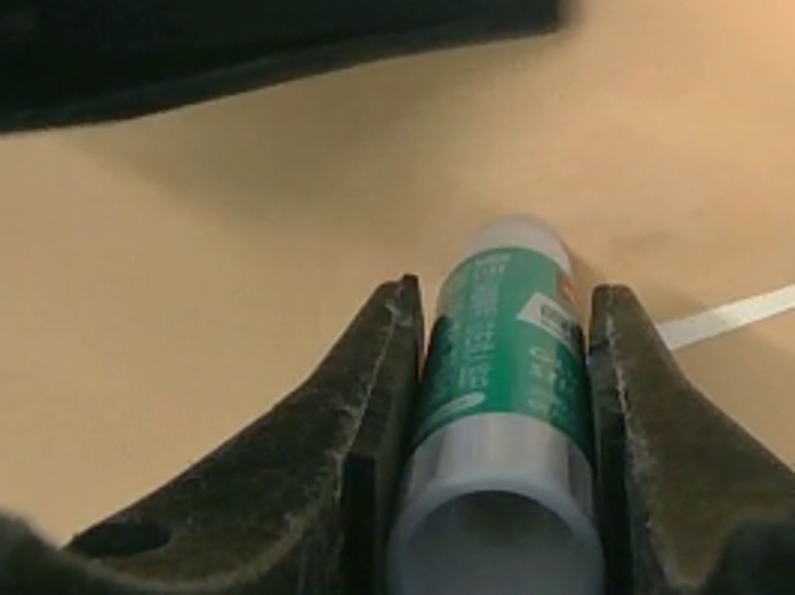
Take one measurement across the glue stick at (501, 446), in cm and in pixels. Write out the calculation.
Actual span: about 1.6 cm
Endpoints: (413, 446), (590, 446)
Span in the image = 590 - 413 = 177 px
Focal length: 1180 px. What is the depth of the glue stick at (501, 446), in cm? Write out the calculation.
Distance from the camera = focal length * actual span / span in the image = 1180 * 1.6 / 177 = 10.7 cm
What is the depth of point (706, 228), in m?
0.17
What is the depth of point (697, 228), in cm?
16.8
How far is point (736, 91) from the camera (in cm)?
16.6
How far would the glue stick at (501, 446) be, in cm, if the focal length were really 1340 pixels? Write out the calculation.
Distance from the camera = focal length * actual span / span in the image = 1340 * 1.6 / 177 = 12.1 cm
